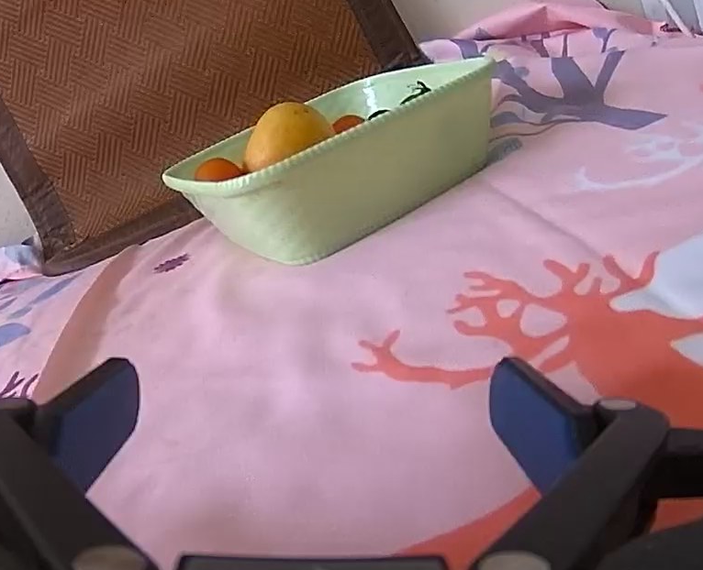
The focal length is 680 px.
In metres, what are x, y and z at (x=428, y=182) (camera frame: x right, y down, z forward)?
(0.040, -0.052, 0.349)

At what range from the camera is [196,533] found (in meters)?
0.191

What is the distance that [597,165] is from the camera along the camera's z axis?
0.307 meters

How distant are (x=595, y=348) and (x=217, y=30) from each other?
0.470 m

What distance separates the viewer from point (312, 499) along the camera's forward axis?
189mm

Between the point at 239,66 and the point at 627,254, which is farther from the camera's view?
the point at 239,66

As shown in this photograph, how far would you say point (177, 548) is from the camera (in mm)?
188

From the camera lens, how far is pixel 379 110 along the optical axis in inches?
18.07

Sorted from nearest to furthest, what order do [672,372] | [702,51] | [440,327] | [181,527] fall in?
[672,372], [181,527], [440,327], [702,51]

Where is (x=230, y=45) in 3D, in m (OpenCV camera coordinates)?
(-0.104, -0.206, 0.560)

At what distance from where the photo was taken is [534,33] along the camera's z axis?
0.574m

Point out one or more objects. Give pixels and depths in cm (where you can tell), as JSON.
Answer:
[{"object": "pale green square bowl", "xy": [355, 197], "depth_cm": 32.6}, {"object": "brown woven mat", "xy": [153, 23], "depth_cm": 55.0}, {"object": "pink deer-print cloth", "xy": [328, 316], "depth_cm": 27.8}, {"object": "large yellow fruit", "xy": [286, 135]}]

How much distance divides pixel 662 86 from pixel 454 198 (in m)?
0.156

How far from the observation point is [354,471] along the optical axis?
0.194m

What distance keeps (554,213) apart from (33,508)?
0.253 m

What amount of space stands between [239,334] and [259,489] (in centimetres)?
10.2

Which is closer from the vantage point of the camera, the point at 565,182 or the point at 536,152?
the point at 565,182

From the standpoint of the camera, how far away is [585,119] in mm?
370
